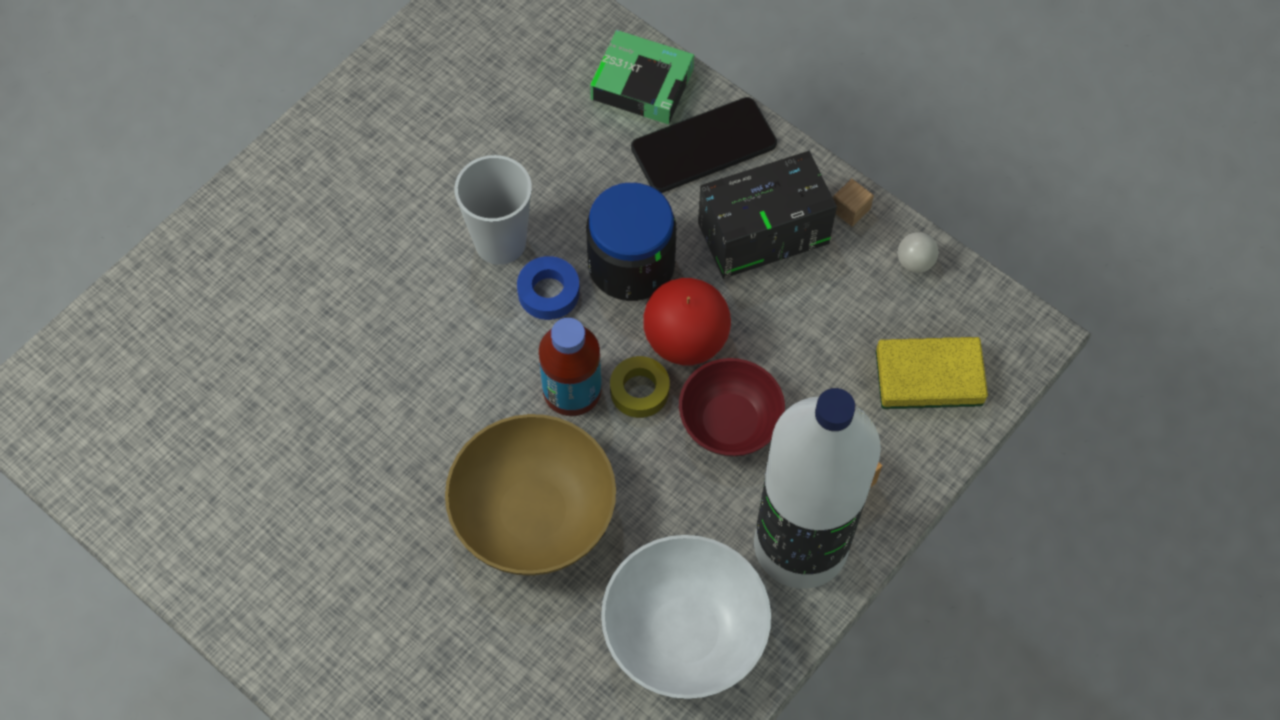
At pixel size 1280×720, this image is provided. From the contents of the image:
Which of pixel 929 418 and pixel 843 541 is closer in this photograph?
pixel 843 541

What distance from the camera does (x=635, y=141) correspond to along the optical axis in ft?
5.947

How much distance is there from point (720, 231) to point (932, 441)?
285 millimetres

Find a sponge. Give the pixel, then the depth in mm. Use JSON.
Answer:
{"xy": [931, 373], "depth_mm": 1681}

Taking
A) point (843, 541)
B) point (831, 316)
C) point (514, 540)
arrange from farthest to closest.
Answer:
point (831, 316) > point (514, 540) > point (843, 541)

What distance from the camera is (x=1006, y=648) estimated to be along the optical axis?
222.8cm

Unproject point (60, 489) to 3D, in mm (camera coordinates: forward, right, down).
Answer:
(1653, -544, 122)

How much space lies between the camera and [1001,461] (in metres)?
2.339

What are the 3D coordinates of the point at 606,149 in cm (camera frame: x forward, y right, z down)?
(181.8, -3.5, -21.7)

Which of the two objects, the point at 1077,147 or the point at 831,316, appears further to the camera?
the point at 1077,147

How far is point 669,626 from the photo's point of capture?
5.225ft

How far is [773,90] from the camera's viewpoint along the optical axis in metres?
2.594

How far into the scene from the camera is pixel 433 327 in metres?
1.728

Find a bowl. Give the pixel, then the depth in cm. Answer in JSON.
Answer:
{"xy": [530, 494], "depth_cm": 164.8}

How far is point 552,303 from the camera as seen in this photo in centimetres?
171.9

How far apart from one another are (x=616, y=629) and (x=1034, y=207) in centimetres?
119.9

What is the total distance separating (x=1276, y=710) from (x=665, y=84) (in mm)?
1118

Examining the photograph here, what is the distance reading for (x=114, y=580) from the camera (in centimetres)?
226.3

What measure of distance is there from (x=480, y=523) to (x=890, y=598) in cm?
79.8
